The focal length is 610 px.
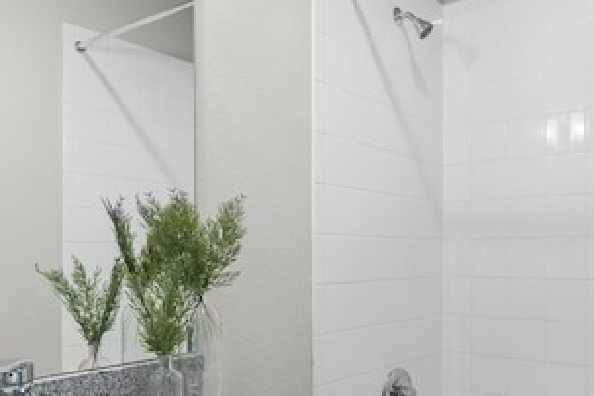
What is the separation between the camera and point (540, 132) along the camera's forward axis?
2210mm

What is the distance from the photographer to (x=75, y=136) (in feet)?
4.53

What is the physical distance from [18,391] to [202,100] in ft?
2.62

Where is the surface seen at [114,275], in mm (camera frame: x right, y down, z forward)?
(-374, 169, 1376)

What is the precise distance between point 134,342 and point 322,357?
67cm

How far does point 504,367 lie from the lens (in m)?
2.23

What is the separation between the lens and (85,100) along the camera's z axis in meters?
1.40

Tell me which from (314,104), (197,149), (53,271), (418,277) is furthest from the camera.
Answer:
(418,277)

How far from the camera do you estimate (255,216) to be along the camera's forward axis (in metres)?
1.72

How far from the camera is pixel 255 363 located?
5.47 feet

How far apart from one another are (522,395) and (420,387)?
0.39 metres

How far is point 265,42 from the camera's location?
1785mm

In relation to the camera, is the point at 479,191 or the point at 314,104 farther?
the point at 479,191

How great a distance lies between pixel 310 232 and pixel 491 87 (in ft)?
3.37

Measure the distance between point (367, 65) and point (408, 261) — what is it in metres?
0.72

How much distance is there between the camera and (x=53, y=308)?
4.25ft

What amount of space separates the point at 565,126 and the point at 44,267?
1742 millimetres

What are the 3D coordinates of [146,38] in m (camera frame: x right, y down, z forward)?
(-0.33, -0.36, 1.52)

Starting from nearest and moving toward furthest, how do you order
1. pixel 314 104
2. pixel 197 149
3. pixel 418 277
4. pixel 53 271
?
pixel 53 271
pixel 197 149
pixel 314 104
pixel 418 277

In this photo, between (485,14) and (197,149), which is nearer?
(197,149)

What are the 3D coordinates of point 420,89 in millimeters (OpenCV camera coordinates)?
(488, -420, 2380)

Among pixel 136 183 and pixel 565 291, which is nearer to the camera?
pixel 136 183

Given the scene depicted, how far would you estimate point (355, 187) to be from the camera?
205cm
